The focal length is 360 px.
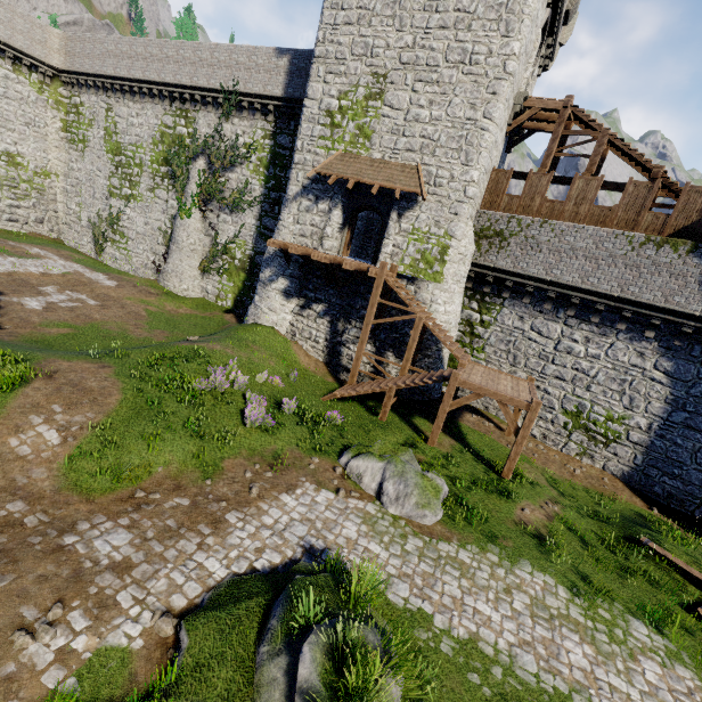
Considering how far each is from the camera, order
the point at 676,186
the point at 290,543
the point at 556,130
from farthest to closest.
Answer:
the point at 556,130 > the point at 676,186 > the point at 290,543

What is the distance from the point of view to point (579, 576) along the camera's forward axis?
1006 cm

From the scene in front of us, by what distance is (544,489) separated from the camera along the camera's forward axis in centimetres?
1411

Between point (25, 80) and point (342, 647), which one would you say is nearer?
point (342, 647)

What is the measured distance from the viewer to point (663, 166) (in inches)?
598

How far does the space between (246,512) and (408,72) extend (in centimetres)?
1920

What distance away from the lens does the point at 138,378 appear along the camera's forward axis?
41.2 ft

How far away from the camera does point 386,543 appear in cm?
955

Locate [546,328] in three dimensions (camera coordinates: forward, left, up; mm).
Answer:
(17439, -9347, 1055)

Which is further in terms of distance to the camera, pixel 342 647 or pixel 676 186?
pixel 676 186

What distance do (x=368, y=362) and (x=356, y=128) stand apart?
1165cm

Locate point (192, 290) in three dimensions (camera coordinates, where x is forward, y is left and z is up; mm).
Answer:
(26906, 11705, 4471)

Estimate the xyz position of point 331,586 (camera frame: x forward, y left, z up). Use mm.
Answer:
(7054, 391, -4584)

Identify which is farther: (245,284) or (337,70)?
(245,284)

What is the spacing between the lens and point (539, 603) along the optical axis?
29.2 feet

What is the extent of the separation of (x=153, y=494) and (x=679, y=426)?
19.1 m

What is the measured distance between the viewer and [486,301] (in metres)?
19.1

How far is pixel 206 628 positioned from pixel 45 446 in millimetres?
6392

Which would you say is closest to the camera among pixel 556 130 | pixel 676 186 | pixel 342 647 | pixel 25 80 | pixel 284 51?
pixel 342 647

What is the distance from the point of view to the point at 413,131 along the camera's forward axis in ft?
56.0

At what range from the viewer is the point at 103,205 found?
30.1 m

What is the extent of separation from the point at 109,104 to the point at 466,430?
34736 mm

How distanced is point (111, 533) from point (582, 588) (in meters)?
11.6
